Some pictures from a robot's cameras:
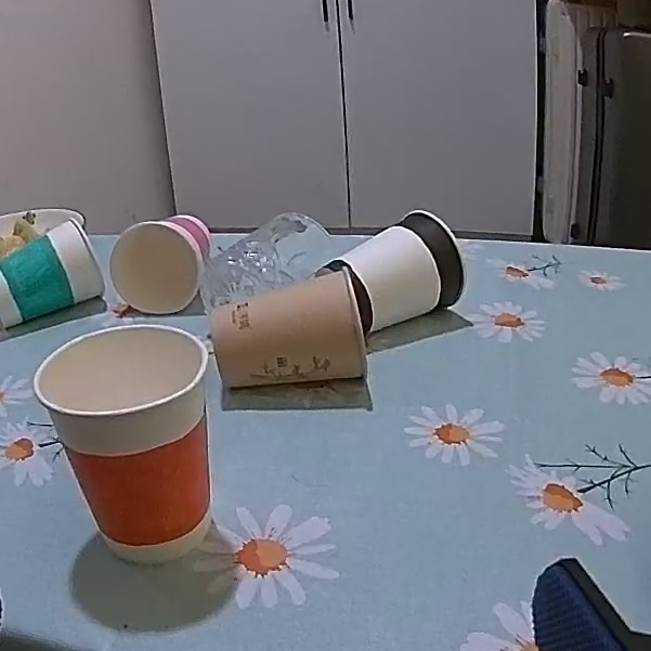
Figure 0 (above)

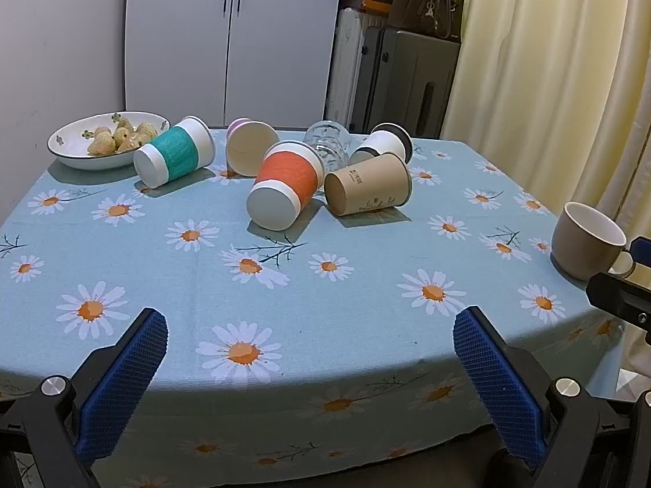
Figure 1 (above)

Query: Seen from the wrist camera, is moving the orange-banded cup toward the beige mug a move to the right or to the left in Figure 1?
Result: Right
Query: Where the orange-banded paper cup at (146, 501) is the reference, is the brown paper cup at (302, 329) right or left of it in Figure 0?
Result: Right
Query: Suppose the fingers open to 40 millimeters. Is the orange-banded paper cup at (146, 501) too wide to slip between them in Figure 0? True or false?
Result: True
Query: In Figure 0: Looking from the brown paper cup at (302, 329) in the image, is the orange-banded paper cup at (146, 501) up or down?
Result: Down
